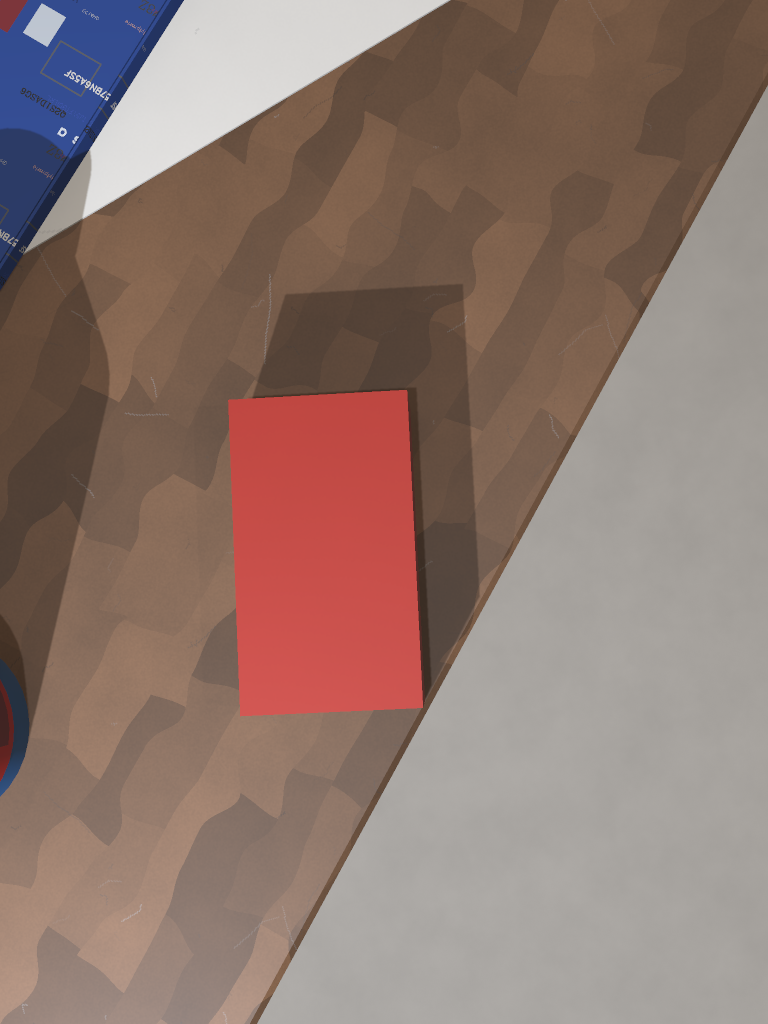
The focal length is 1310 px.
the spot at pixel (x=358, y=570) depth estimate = 37.7 cm
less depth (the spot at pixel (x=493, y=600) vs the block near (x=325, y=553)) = the block near (x=325, y=553)
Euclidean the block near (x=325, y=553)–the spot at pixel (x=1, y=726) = 10.9 cm
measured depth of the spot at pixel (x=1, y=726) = 38.6 cm
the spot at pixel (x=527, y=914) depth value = 129.7 cm
